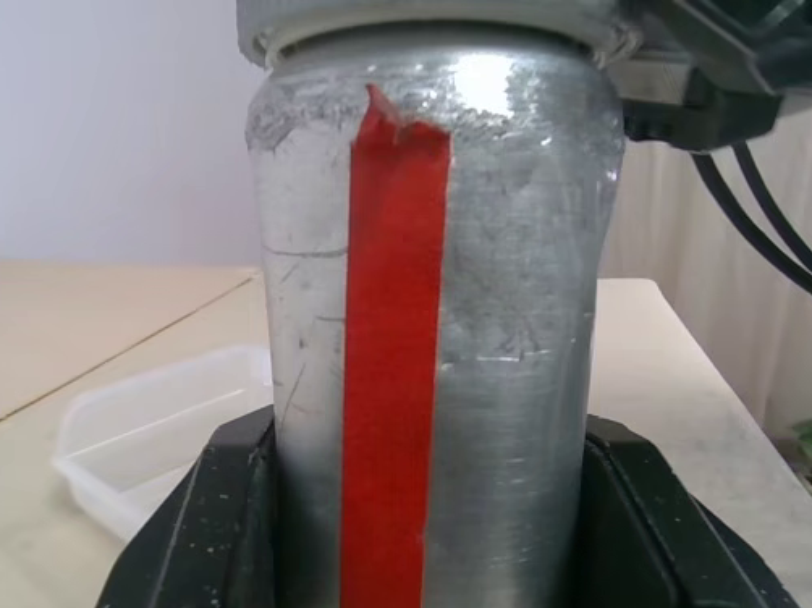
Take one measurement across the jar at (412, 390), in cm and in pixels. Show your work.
Actual span: about 3.6 cm
Edges: (276, 393), (586, 388)
Apparent span = sqrt((586 - 276)^2 + (393 - 388)^2) = 310 px
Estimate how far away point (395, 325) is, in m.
0.063
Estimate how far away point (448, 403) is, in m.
0.065
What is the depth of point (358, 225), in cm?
6.3
